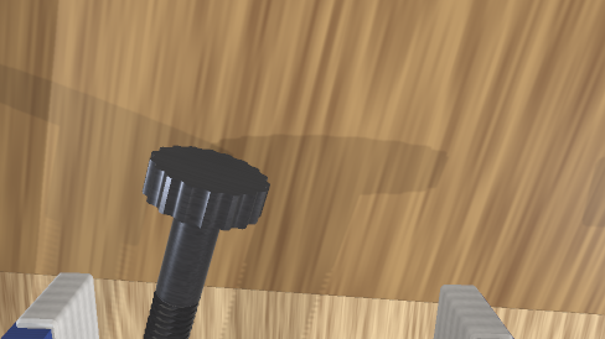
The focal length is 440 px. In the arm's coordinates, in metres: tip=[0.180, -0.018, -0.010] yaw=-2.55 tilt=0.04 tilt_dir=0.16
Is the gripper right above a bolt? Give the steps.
Bolt: pixel (205, 203)
Where the gripper would land: (279, 198)
Gap right in the picture ≈ -0.020 m
Gap up in the picture ≈ 0.012 m
Picture right, in the arm's axes = (cos(yaw), sin(yaw)) = (cos(-2.55), sin(-2.55)) = (-0.830, -0.558)
Picture up, in the arm's axes = (-sin(yaw), cos(yaw)) = (0.558, -0.830)
Move = gap right * picture right + gap up * picture up = -0.020 * (-0.830, -0.558) + 0.012 * (0.558, -0.830) = (0.023, 0.001) m
New position = tip + move = (0.180, -0.018) + (0.023, 0.001) = (0.203, -0.017) m
Length of the move = sqrt(0.023^2 + 0.001^2) = 0.023 m
Lined up (within 0.02 m)? 0.023 >= 0.02, so no
